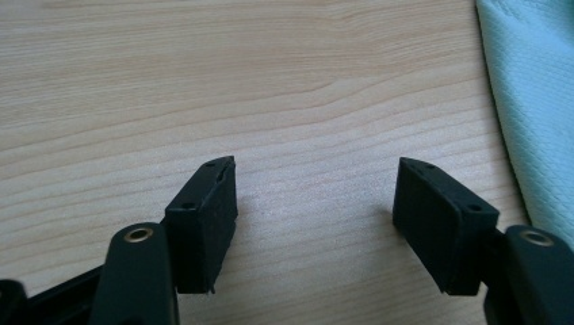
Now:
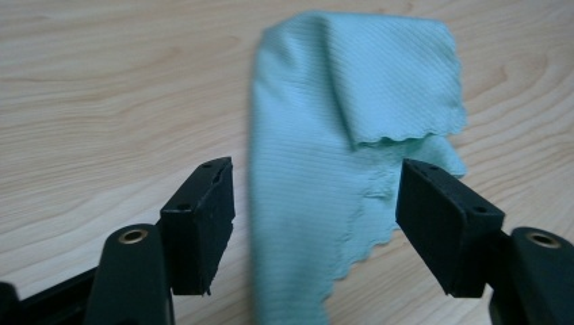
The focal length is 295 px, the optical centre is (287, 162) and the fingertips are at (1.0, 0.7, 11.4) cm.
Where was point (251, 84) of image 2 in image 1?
[478, 4]
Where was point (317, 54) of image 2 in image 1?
out of view
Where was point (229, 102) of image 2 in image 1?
[453, 19]
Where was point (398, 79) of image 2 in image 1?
out of view
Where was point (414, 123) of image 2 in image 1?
out of view
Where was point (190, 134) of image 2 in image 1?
[416, 43]
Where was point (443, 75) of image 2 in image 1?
out of view
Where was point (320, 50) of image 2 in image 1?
out of view
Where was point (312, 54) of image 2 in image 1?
out of view
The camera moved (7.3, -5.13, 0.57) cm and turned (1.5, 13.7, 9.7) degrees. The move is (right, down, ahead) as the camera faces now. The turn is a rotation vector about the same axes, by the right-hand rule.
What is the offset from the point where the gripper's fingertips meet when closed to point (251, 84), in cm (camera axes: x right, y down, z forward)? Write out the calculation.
Same point in image 1: (478, 4)
Lens distortion: small
Without the rotation = (478, 4) rotated by (-1.5, -13.7, -9.7) degrees = (364, 8)
Shift in x = 364 - 251 = 113 px
Pixels from centre = 364 - 287 = 77 px
Depth = (focal length · move right - pixels from centre · move ahead) / shift = (295 · 7.3 - 77 · 0.57) / 113 = (2153.5 - 43.89) / 113 = 2109.61 / 113 = 18.7 cm
Right of the camera = (x - centre x) · depth / focal length = (251 - 287) · 18.7 / 295 = -2.3 cm
Down from the camera = (y - centre y) · depth / focal length = (84 - 162) · 18.7 / 295 = -4.9 cm
Offset = (right, down, depth) - fingertips = (-2.3, -4.9, 18.7) - (1.0, 0.7, 11.4) = (-3.3, -5.6, 7.3) cm
Between the fingers? no
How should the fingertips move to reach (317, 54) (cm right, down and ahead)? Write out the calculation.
Same point in image 1: out of view, so can't triangulate
Depth ≈ 18.0 cm
Right of the camera = (x - centre x) · depth / focal length = (317 - 287) · 18.0 / 295 = 1.8 cm
Down from the camera = (y - centre y) · depth / focal length = (54 - 162) · 18.0 / 295 = -6.6 cm
Offset = (right, down, depth) - fingertips = (1.8, -6.6, 18.0) - (1.0, 0.7, 11.4) = (0.8, -7.3, 6.6) cm
Between the fingers? no
